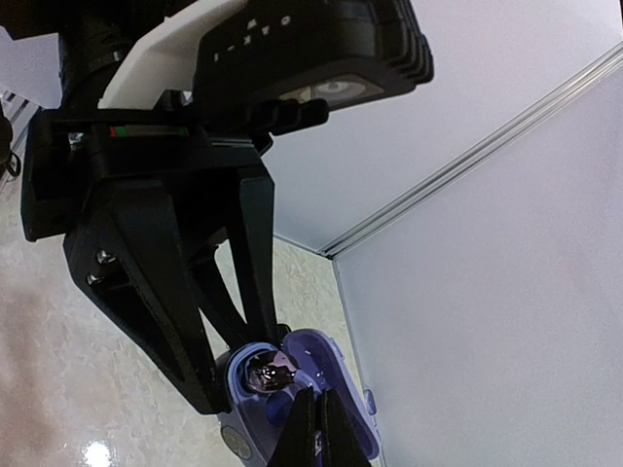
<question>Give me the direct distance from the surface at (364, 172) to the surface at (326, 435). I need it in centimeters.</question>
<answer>Roughly 64.7 centimeters.</answer>
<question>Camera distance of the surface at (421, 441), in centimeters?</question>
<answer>Roughly 55.2 centimeters from the viewpoint.</answer>
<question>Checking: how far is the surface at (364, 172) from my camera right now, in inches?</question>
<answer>The surface at (364, 172) sits about 26.8 inches away.</answer>
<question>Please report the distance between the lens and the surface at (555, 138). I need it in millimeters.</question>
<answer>Looks like 554 millimeters.</answer>
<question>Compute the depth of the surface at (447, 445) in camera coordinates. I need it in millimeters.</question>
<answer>Depth: 514 millimeters.</answer>
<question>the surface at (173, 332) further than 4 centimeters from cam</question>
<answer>Yes.</answer>
